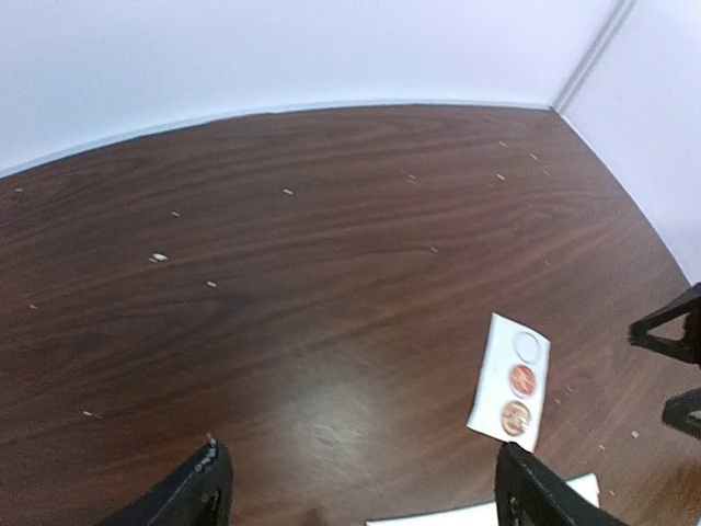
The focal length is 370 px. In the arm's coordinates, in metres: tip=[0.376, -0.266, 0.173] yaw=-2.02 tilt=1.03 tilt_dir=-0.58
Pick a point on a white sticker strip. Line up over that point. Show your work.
White sticker strip: pixel (509, 397)
Spot straight below the gripper: (310, 481)
Error right in the picture: about 0.167 m
Error up in the picture: about 0.067 m
Picture right, in the arm's axes = (cos(yaw), sin(yaw)) = (cos(-2.02), sin(-2.02)) = (-0.434, -0.901)
Picture up, in the arm's axes = (-sin(yaw), cos(yaw)) = (0.901, -0.434)
Move = error right * picture right + error up * picture up = 0.167 * (-0.434, -0.901) + 0.067 * (0.901, -0.434) = (-0.012, -0.180) m
Target = tip + move = (0.376, -0.266) + (-0.012, -0.180) = (0.364, -0.446) m
Distance to move = sqrt((-0.012)^2 + (-0.180)^2) = 0.180 m
Lined up before the move (within 0.02 m)? 0.180 >= 0.02, so no
